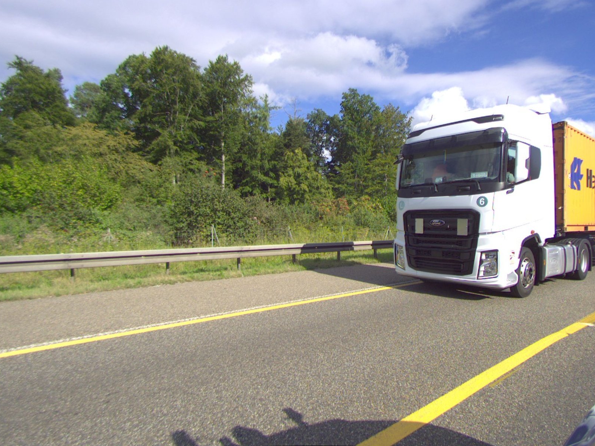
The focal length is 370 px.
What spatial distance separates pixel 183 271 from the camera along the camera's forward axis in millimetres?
10329

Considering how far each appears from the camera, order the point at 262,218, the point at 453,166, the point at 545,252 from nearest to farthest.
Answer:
1. the point at 545,252
2. the point at 453,166
3. the point at 262,218

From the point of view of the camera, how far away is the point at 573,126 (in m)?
8.72

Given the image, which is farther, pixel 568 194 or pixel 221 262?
pixel 221 262

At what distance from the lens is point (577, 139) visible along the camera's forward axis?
9.06 meters

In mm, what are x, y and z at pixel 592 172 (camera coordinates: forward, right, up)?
(9695, 8023, 1313)

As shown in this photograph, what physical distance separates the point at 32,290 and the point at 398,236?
7.59 metres

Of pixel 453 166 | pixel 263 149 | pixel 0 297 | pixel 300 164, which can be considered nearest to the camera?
pixel 0 297

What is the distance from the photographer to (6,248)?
1106 centimetres

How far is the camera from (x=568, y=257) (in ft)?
27.8

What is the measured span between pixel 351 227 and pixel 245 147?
51.8 m

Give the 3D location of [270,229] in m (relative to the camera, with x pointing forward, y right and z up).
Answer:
(20.86, -1.48, -0.33)

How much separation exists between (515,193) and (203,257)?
7.19m

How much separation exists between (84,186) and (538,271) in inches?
762

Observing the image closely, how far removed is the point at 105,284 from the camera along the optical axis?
8.11 m

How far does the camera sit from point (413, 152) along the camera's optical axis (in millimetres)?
8192

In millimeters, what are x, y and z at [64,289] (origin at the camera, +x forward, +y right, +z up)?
(7524, -4593, -1260)

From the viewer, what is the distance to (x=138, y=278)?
850cm

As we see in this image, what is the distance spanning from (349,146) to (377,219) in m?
48.8

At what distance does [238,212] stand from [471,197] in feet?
41.9

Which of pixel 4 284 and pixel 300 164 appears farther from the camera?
pixel 300 164

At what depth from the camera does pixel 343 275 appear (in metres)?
9.82

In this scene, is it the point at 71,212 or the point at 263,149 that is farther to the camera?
the point at 263,149
